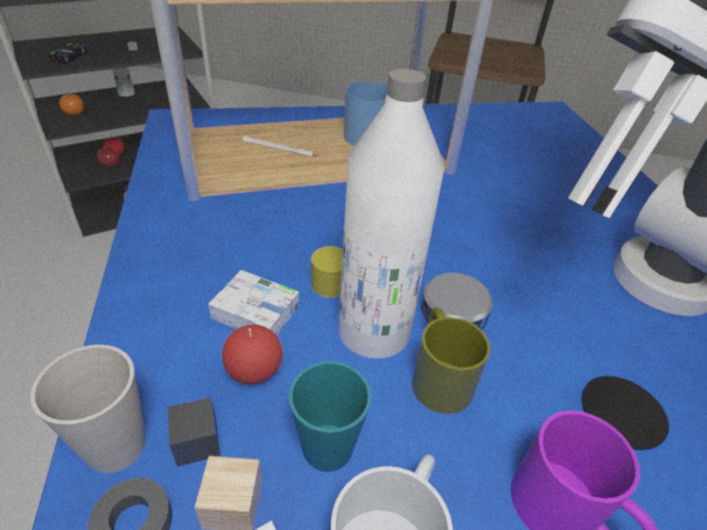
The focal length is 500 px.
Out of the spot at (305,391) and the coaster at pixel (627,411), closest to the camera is the spot at (305,391).
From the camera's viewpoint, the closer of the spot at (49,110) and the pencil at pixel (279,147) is the pencil at pixel (279,147).
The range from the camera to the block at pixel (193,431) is 454 mm.
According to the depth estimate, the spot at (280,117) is 1024 mm from the camera.
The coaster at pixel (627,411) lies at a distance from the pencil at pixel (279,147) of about 673 mm.
